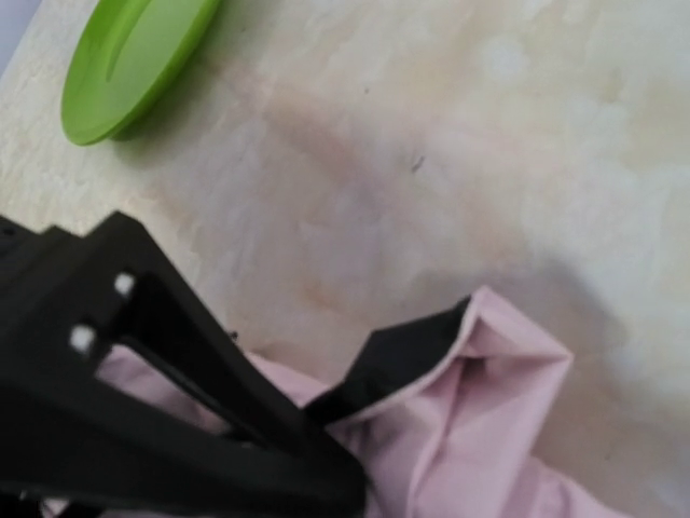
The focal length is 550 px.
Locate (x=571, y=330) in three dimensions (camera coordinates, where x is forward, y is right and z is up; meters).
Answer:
(0.114, 0.051, -0.016)

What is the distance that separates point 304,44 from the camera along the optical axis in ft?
0.65

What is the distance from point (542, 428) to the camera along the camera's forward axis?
112 mm

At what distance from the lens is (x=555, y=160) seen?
127 millimetres

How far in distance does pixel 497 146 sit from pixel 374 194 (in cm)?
3.8

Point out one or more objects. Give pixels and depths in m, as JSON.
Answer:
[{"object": "plate", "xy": [129, 65], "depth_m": 0.289}]

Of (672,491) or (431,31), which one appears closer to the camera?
(672,491)

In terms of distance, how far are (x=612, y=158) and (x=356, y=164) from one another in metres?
0.07

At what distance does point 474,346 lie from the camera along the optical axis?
0.332 feet

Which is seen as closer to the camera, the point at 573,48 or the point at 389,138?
the point at 573,48

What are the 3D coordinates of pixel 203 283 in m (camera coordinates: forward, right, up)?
(0.196, -0.049, -0.009)

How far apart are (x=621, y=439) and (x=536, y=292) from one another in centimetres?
3.7

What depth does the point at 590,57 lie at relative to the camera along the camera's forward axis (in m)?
0.13

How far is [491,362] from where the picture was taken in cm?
10.0

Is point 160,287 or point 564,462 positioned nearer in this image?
point 160,287

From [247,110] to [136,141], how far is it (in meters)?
0.08

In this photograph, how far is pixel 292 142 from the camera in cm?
18.7

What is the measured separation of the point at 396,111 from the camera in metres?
0.16
